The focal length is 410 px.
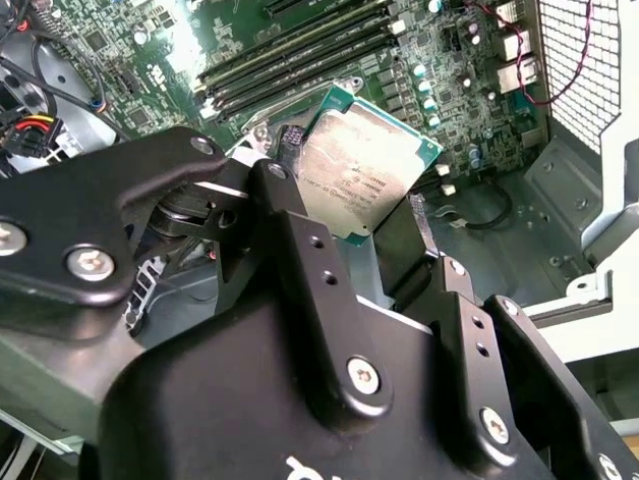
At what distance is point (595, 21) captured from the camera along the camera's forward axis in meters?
0.17

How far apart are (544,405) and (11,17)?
14.56 inches

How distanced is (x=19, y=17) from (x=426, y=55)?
0.28 m

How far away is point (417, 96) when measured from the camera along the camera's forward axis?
30.1 centimetres

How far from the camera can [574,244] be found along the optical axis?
22.6 centimetres

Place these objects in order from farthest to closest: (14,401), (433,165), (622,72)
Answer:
1. (433,165)
2. (622,72)
3. (14,401)

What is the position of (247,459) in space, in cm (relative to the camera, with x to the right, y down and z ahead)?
(-1.0, 2.9, 5.3)

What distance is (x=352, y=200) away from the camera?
5.99 inches

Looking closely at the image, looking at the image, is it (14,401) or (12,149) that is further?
(12,149)

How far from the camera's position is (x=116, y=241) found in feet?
0.22

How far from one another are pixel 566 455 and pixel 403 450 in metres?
0.05

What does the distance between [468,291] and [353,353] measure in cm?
6.4

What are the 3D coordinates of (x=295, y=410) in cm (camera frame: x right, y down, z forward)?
(-0.4, 2.6, 6.3)

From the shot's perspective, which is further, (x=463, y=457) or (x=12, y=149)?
(x=12, y=149)

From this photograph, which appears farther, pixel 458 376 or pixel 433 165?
pixel 433 165

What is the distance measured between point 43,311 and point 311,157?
0.327 feet

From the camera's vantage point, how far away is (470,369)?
8.2 cm

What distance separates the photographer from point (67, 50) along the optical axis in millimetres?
290

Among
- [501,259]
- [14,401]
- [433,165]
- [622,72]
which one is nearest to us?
[14,401]

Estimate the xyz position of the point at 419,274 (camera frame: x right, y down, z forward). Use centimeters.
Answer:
(3.3, 1.1, 13.1)

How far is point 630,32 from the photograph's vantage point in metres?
0.14

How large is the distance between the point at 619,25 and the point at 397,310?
129mm

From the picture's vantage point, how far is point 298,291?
3.01 inches
